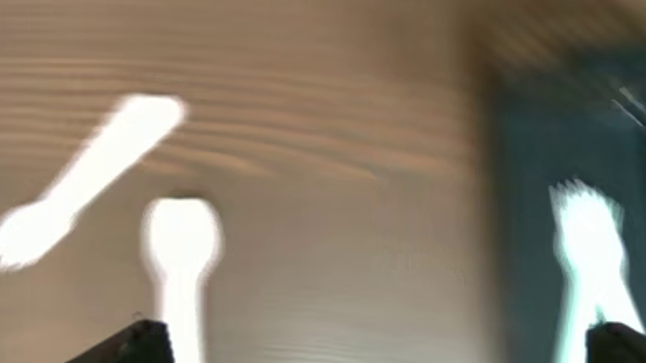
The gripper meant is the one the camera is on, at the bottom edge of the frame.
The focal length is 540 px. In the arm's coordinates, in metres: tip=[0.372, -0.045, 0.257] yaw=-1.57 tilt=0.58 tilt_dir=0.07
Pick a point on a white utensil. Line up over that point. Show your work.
White utensil: pixel (146, 116)
Going straight down, the gripper lands at: (387, 260)
Offset right in the image ≈ -0.172 m
Offset up in the image ≈ 0.097 m
Image right, in the arm's axes = (cos(yaw), sin(yaw)) = (cos(-1.57), sin(-1.57)) = (0.001, -1.000)
Image up, in the arm's axes = (-sin(yaw), cos(yaw)) = (1.000, 0.001)
Move = offset right × image right + offset up × image up = -0.172 × (0.001, -1.000) + 0.097 × (1.000, 0.001) = (0.097, 0.172) m
New position = tip + move = (0.372, -0.045) + (0.097, 0.172) = (0.469, 0.127) m
Length of the move = √(0.097² + 0.172²) = 0.197 m
Lined up before moving (within 0.02 m)? 0.197 ≥ 0.02, so no
